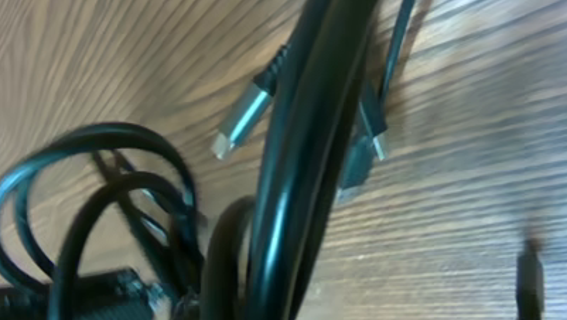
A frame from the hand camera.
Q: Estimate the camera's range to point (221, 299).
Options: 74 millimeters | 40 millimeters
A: 74 millimeters
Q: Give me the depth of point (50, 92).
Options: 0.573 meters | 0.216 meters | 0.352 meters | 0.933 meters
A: 0.352 meters
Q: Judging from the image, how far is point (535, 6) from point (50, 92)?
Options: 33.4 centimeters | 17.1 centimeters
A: 33.4 centimeters
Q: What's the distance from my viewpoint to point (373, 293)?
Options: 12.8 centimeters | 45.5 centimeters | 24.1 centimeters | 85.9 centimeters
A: 24.1 centimeters
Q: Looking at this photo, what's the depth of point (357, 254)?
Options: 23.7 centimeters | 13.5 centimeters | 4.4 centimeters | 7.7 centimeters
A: 23.7 centimeters
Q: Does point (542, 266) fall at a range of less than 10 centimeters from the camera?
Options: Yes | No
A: No
